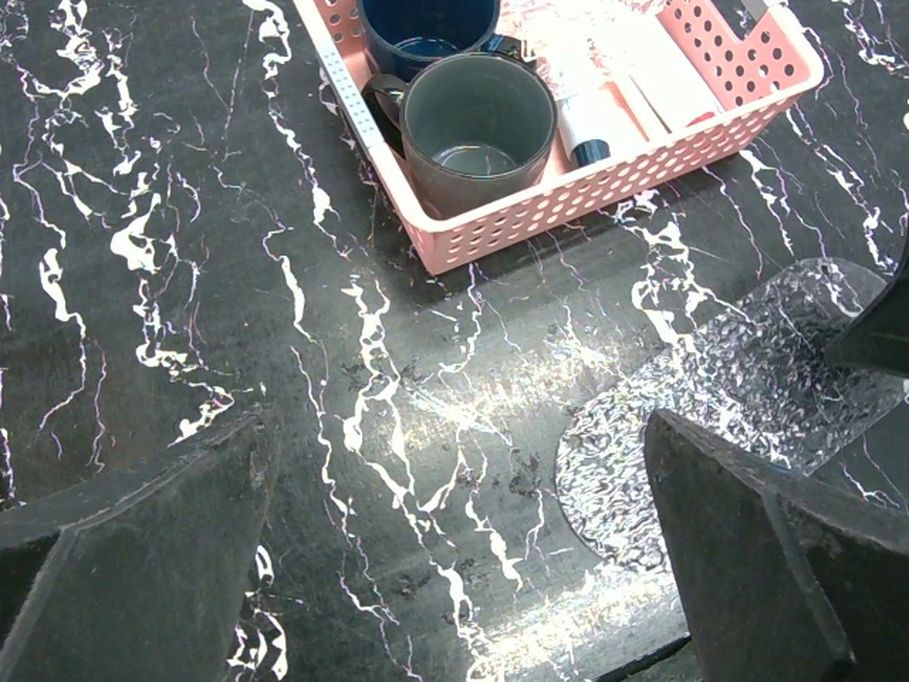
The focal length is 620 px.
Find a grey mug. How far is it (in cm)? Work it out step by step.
Pixel: (466, 120)
Edges: (443, 59), (498, 197)
Size in pixels = √((498 - 443)² + (197 - 59)²) = 149 px
Physical size ≈ 9.1 cm
Distance from the camera = focal length · physical size / size in pixels = 620 · 9.1 / 149 = 37.9 cm
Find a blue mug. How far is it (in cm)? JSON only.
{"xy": [416, 29], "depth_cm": 43.7}
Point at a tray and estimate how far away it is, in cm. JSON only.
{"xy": [763, 67], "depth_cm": 42.8}
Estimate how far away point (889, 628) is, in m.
0.064
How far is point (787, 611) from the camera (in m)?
0.084
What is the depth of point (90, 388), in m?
0.375
